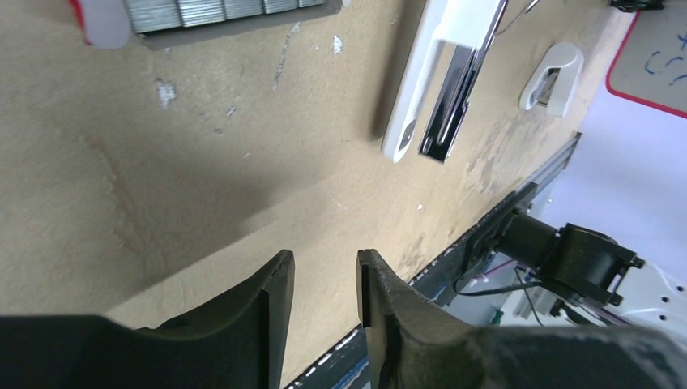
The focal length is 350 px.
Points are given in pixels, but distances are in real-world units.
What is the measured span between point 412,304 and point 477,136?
0.25 metres

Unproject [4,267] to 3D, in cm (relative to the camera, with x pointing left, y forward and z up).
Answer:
(9.5, 9.5, -1.9)

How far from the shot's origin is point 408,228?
0.28m

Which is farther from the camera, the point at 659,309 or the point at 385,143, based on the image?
the point at 659,309

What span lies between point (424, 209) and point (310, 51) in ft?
0.60

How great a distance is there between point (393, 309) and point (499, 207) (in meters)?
0.42

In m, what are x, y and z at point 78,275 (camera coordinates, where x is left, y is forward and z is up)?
(0.087, 0.110, -0.025)

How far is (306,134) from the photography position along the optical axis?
0.506 feet

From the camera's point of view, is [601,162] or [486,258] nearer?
[486,258]

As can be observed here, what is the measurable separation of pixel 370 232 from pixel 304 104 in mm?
118

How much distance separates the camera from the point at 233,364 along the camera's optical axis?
67mm

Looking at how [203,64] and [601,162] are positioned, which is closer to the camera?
[203,64]

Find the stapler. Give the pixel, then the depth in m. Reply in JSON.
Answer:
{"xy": [409, 97], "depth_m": 0.167}

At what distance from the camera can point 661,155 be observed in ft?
1.85

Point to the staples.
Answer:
(219,12)

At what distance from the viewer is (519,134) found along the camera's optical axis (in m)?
0.39

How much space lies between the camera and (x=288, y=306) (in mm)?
130

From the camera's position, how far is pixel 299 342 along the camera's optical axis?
0.24m

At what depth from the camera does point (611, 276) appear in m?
0.38
